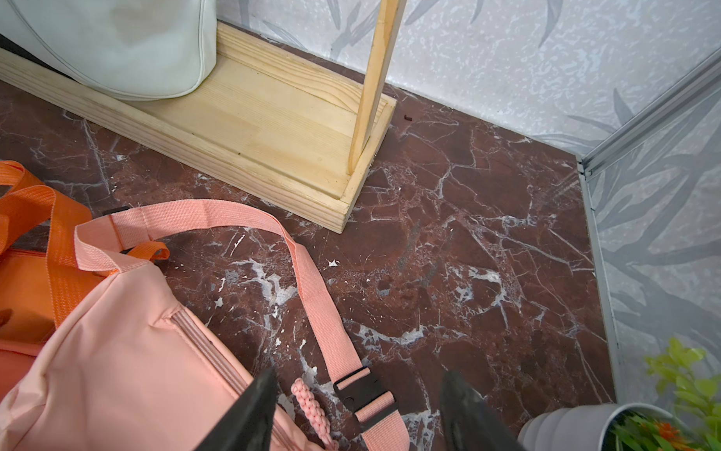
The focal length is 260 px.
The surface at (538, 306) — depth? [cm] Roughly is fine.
39 centimeters

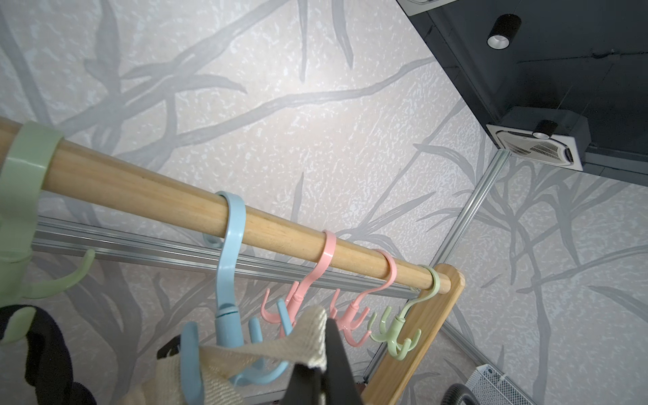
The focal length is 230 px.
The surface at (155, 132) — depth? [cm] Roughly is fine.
33 centimeters

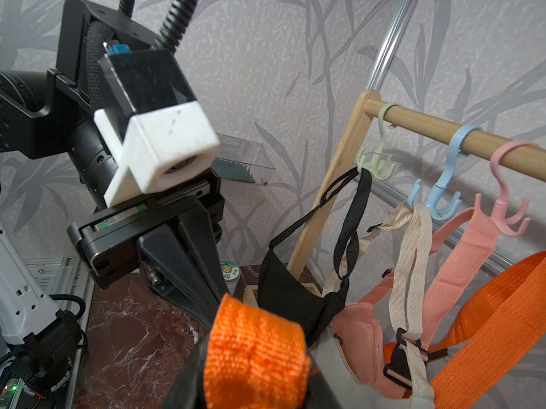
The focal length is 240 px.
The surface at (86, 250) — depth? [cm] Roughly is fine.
12 centimeters

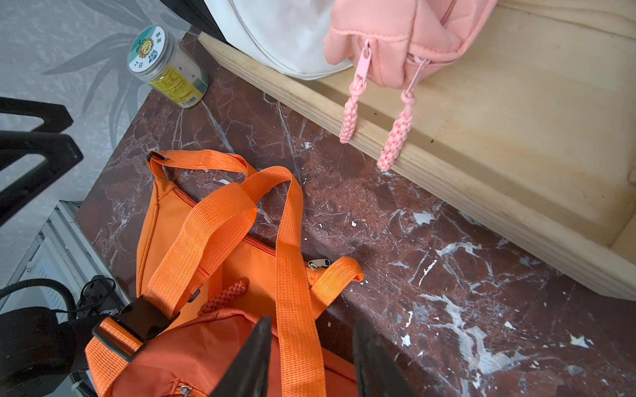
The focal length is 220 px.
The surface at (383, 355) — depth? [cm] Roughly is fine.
7 centimeters

